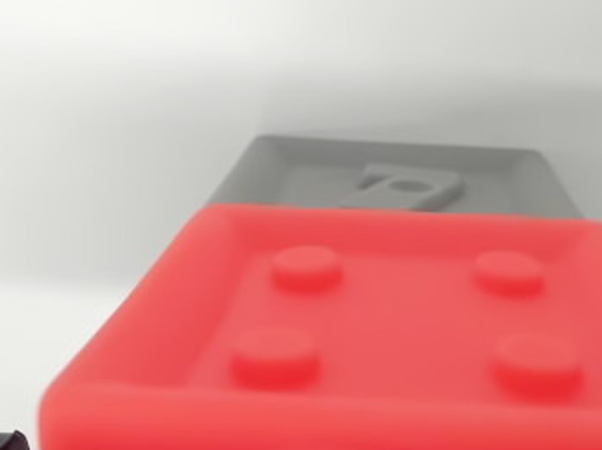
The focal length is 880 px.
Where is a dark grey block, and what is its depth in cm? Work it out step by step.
Location: (279, 169)
Edges: (234, 168), (562, 186)
Span in the image = √((562 − 234)² + (186 − 168)²) = 328 px
Real span ≈ 6.1 cm
Depth = focal length × real span / span in the image = 880 × 6.1 / 328 = 16.4 cm
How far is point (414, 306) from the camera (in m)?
0.090
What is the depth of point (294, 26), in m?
0.161
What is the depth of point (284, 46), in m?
0.162
